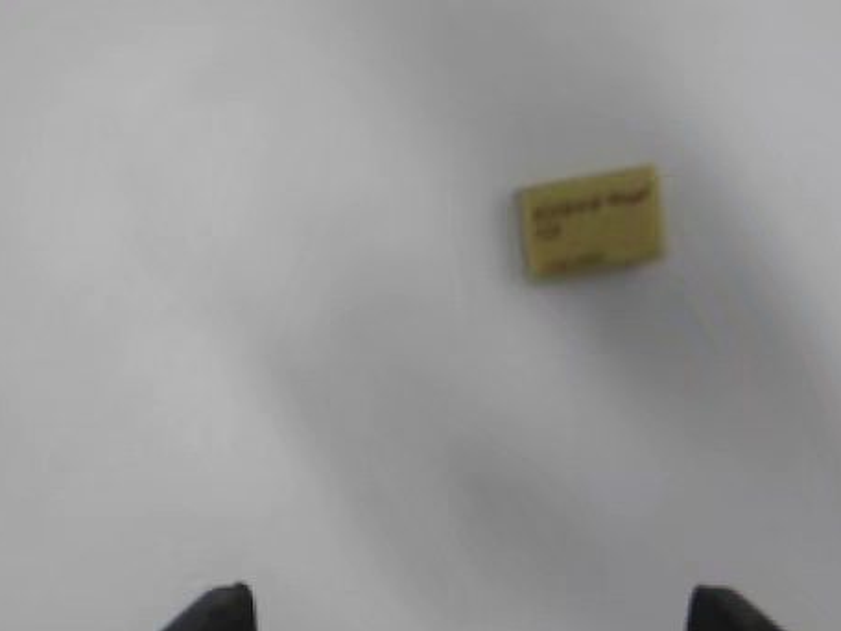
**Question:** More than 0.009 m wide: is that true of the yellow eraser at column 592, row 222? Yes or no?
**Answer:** yes

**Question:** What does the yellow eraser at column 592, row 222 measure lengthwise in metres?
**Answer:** 0.032 m

